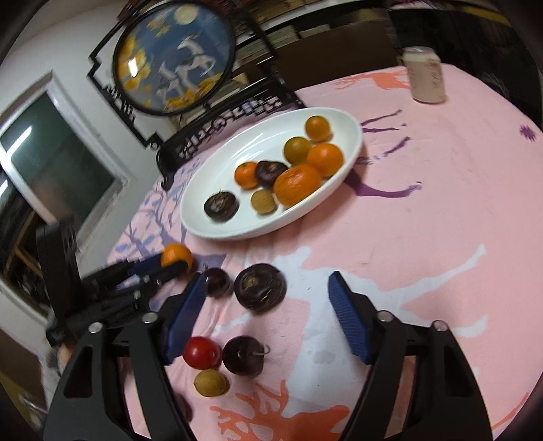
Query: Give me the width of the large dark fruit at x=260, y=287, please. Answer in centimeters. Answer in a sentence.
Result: The large dark fruit at x=260, y=287 is roughly 4.1 centimeters across.
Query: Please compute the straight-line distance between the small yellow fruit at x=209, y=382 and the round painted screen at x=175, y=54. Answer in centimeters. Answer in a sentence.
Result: The actual distance between the small yellow fruit at x=209, y=382 and the round painted screen at x=175, y=54 is close to 55.7 centimeters.
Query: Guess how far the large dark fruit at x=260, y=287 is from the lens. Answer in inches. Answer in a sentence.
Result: The z-distance from the camera to the large dark fruit at x=260, y=287 is 6.0 inches.
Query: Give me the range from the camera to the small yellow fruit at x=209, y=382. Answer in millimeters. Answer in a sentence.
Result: Along the camera's viewing axis, the small yellow fruit at x=209, y=382 is 115 millimeters out.
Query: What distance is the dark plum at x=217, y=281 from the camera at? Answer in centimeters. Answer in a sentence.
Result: Along the camera's viewing axis, the dark plum at x=217, y=281 is 17.2 centimeters out.
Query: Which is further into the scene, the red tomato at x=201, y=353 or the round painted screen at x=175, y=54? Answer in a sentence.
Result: Of the red tomato at x=201, y=353 and the round painted screen at x=175, y=54, the more remote from the camera is the round painted screen.
